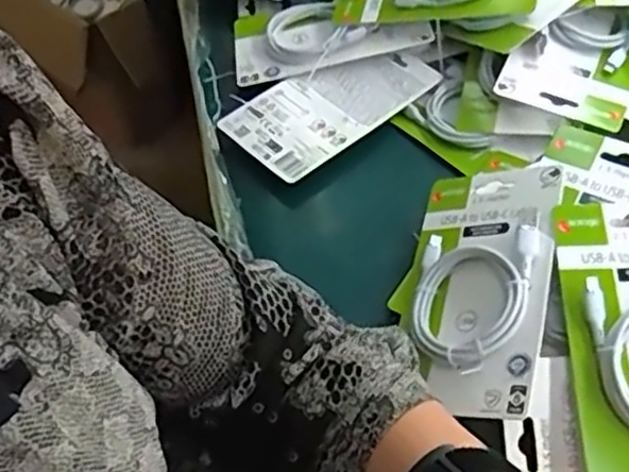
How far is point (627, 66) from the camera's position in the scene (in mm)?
579

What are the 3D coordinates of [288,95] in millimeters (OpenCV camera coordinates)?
(-23, -125, 638)

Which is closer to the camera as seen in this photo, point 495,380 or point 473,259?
point 495,380

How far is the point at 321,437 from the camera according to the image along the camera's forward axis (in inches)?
13.96

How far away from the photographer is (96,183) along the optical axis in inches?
10.75

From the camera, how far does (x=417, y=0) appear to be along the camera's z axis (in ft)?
2.055

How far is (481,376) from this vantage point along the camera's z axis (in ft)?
1.394

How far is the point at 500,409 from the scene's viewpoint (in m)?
0.411

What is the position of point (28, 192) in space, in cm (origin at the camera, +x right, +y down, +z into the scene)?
(-10.1, -1.5, 25.6)

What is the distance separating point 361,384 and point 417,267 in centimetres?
16.7

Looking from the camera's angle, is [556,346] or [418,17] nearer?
[556,346]

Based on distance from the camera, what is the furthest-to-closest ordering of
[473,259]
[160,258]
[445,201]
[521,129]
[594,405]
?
[521,129]
[445,201]
[473,259]
[594,405]
[160,258]

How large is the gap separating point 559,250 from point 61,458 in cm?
32.4

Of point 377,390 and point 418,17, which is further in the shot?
point 418,17

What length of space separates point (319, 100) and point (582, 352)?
0.321 m

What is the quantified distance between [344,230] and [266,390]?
220 millimetres

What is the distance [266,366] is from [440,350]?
0.424ft

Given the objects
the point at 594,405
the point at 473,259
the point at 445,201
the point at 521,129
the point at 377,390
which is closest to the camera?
the point at 377,390

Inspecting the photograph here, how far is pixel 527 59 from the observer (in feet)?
1.911

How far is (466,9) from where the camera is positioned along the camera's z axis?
612 millimetres

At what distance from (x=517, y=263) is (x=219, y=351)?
0.201 meters

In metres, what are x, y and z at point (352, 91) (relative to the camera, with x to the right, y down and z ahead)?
(0.033, -0.127, 0.634)

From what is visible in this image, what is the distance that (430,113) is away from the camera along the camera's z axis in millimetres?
613
